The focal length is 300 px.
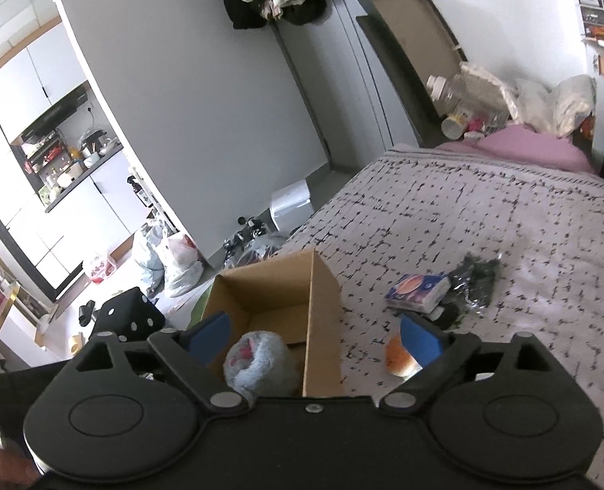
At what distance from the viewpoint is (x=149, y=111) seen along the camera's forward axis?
1.07 m

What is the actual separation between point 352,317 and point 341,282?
6.9 centimetres

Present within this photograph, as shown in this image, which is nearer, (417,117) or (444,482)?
(444,482)

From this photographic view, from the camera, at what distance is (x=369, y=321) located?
0.37 meters

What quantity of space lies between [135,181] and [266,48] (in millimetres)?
994

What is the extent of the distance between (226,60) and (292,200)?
0.77 meters

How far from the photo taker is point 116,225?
216.2cm

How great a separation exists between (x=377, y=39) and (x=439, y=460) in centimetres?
81.6

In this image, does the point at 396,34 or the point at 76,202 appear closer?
the point at 396,34

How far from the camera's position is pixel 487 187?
0.43 m

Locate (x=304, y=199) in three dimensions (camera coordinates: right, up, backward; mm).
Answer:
(11, 212, -1367)

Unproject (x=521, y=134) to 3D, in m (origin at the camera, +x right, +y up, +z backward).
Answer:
(0.475, 0.241, -0.482)

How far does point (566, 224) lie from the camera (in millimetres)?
304

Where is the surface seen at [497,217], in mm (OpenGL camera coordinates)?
(300, 43, -385)

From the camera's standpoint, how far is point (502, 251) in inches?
13.56

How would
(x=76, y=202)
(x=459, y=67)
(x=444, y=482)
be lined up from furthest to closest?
(x=76, y=202) → (x=459, y=67) → (x=444, y=482)

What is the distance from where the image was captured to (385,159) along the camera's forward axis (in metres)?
0.64

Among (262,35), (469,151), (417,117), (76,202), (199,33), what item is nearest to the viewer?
(469,151)

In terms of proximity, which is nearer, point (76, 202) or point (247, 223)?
point (247, 223)

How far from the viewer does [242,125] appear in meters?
1.36

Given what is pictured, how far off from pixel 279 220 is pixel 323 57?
2.728 ft

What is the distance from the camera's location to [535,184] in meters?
0.38

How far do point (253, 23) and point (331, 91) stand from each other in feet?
1.75
